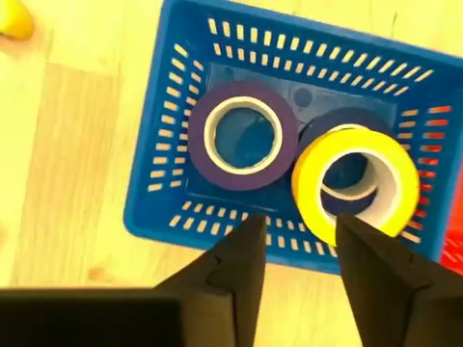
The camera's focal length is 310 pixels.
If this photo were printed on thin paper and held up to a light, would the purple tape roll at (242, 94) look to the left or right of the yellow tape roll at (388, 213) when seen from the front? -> left
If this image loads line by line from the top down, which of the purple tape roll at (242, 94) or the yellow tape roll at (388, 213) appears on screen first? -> the purple tape roll
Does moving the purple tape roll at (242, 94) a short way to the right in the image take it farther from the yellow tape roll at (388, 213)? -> no
